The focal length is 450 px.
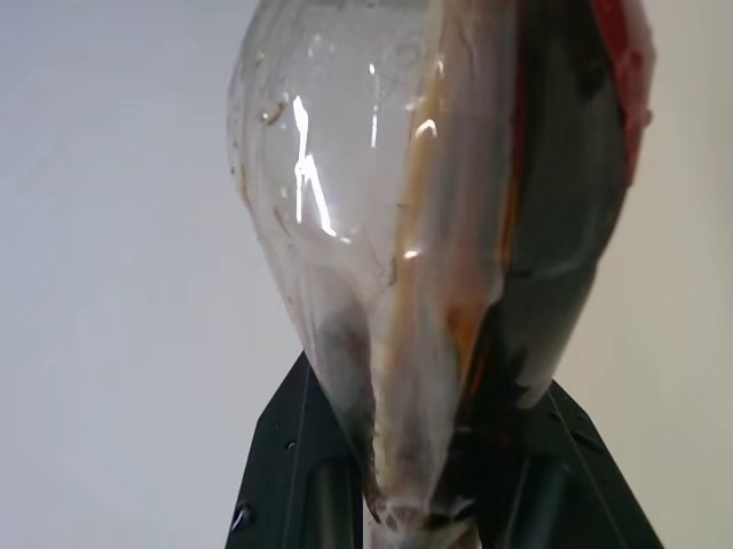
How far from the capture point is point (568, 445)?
6.7 cm

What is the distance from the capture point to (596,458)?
0.07 m

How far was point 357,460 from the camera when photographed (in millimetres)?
65

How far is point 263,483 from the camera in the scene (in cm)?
5.8

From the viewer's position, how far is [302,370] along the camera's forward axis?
0.08 metres

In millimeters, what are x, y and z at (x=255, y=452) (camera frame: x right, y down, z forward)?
(-15, 24, 61)

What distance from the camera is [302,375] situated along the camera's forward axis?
0.243 feet

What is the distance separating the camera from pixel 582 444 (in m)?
0.07

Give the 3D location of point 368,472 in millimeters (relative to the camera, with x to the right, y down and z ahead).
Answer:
(0, 29, 65)

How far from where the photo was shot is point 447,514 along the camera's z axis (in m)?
0.07

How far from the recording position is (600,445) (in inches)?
2.69
